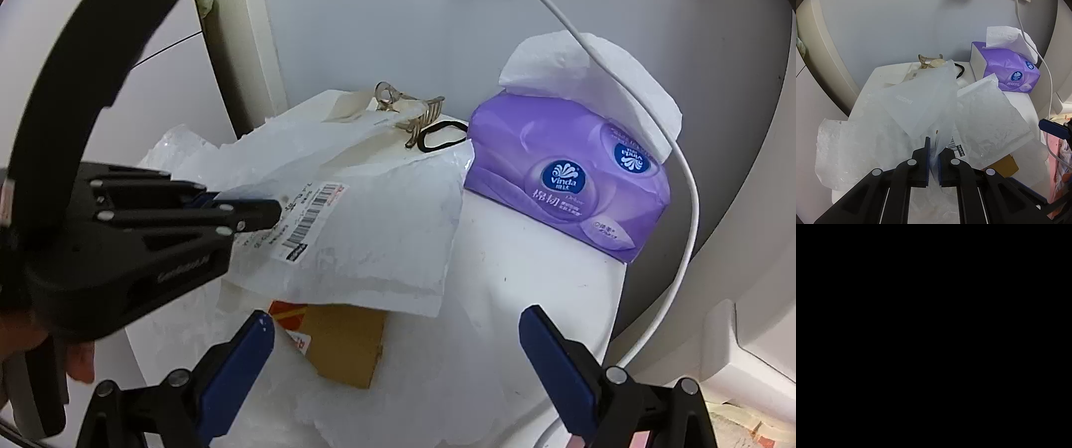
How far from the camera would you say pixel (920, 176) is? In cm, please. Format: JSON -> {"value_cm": 6.7}
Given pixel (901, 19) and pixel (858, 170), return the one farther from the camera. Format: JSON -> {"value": "pixel (901, 19)"}
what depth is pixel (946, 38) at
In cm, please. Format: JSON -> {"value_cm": 22.7}
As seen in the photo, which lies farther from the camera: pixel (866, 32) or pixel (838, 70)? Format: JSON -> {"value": "pixel (838, 70)"}
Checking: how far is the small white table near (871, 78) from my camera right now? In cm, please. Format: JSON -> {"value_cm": 24.3}
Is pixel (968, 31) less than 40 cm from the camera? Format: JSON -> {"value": true}
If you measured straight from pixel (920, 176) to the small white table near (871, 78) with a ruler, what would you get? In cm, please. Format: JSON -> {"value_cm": 26.0}
